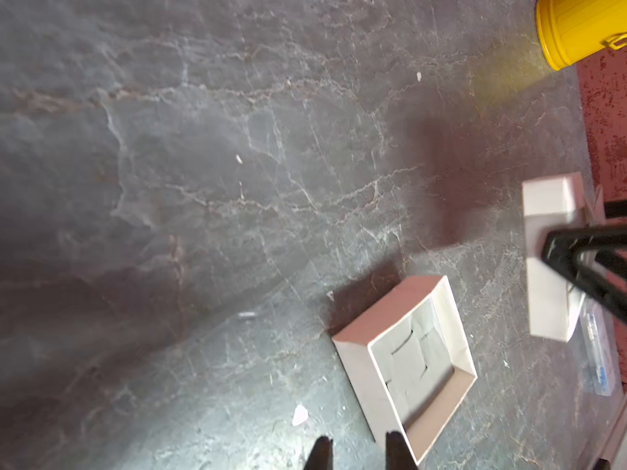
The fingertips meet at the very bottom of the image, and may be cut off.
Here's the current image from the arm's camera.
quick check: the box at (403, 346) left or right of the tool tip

right

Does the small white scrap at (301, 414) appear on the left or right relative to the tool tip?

left

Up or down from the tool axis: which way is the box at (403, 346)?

down

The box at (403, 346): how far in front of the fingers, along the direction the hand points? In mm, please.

89

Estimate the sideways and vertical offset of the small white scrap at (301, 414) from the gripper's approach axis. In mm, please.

30 to the left / 47 down

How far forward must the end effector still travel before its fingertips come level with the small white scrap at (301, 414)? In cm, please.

5.2

